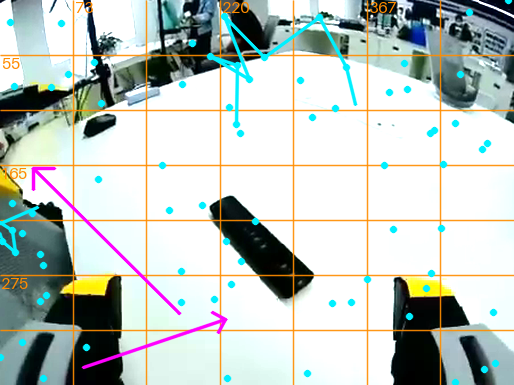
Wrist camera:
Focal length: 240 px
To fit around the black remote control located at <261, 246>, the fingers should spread 4.2 cm.
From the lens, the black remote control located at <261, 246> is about 24.4 cm away.
